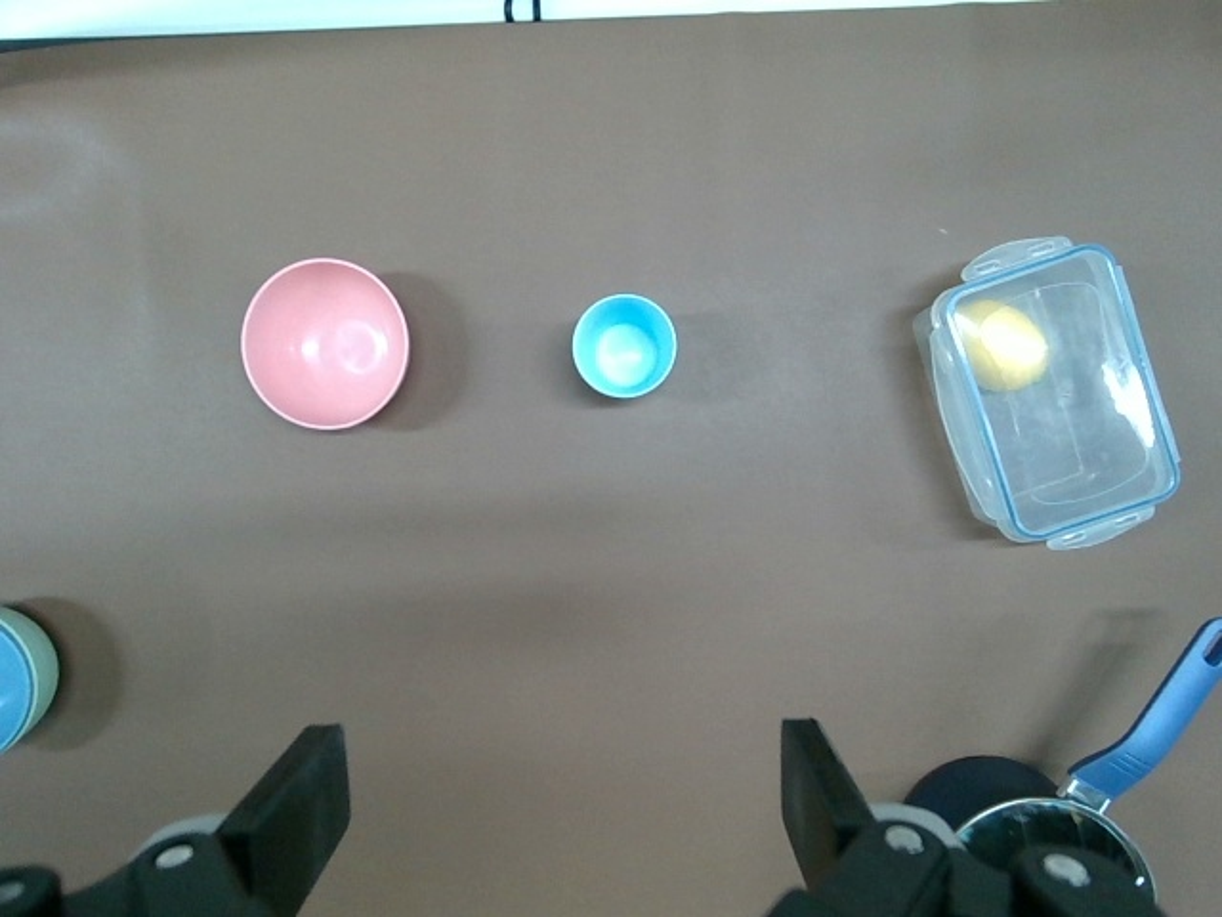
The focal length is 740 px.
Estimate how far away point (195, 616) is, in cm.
65.4
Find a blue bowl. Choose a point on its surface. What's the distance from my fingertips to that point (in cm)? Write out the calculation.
Where the fingertips would meet: pixel (566, 730), depth ≈ 16.4 cm
Blue bowl: pixel (625, 344), depth ≈ 62.6 cm
Ahead = object depth − fingertip depth = 62.6 − 16.4 = 46.2 cm
Right of the fingertips ≈ 1.9 cm
Down from the fingertips ≈ -15.8 cm
Straight-line distance = √(ahead² + right² + down²) = √(46.2² + 1.9² + (-15.8)²) = 48.9 cm
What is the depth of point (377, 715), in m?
0.650
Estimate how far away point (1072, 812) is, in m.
0.557
